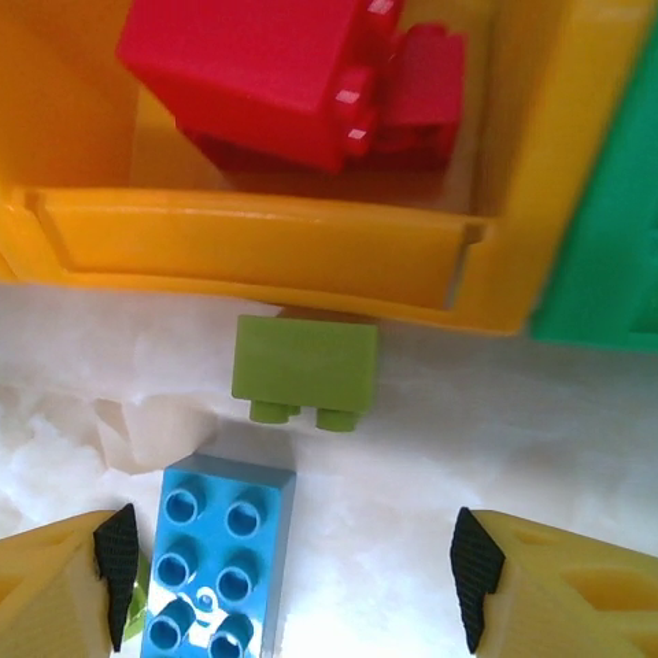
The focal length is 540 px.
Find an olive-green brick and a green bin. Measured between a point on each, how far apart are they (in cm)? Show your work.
Olive-green brick: at (306, 368), depth ≈ 12.0 cm
Green bin: at (646, 180), depth ≈ 8.5 cm
Offset across the image ≈ 6.2 cm
Depth offset = 12.0 - 8.5 = 3.5 cm
Total distance = √(offset across the image² + depth offset²) = √(6.2² + 3.5²) = 7.1 cm
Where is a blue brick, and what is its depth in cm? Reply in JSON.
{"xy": [218, 555], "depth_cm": 13.4}
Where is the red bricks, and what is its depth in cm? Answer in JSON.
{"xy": [262, 61], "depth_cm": 8.8}
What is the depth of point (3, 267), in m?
0.133
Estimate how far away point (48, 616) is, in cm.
6.4
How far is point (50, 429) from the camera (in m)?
0.167
